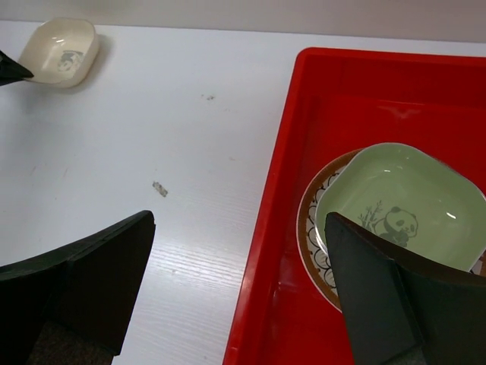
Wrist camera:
How far to go forward till I'm level with the red plastic bin at (353, 99)? (in cm)
That'd be 28.4 cm.
Fingertips to the green plate at (393, 190): how far? (in cm)
The green plate at (393, 190) is 23.4 cm away.
Is the red plastic bin at (353, 99) on the left or right of the gripper as seen in the photo?
Right.
